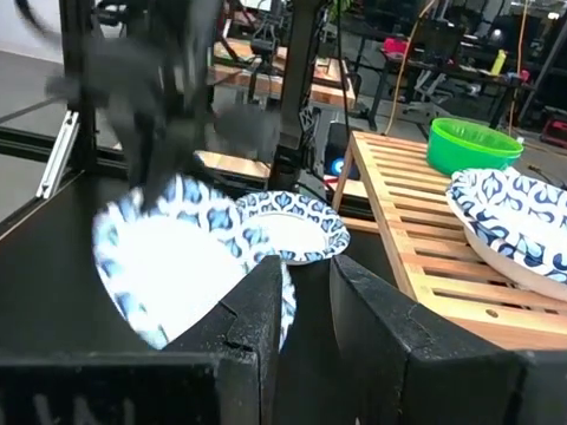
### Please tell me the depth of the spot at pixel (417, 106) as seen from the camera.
Roughly 4.34 m from the viewpoint.

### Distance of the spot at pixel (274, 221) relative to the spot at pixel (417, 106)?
roughly 4.17 m

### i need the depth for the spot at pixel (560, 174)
Around 3.58 m.

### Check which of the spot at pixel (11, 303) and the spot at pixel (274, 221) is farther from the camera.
That would be the spot at pixel (274, 221).

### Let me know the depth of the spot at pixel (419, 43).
The depth is 3.66 m.

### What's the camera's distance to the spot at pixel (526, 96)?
That's 4.11 m.

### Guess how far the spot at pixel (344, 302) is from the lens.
It's 0.09 m away.

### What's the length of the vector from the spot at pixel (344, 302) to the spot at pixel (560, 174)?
I get 4.34 m.

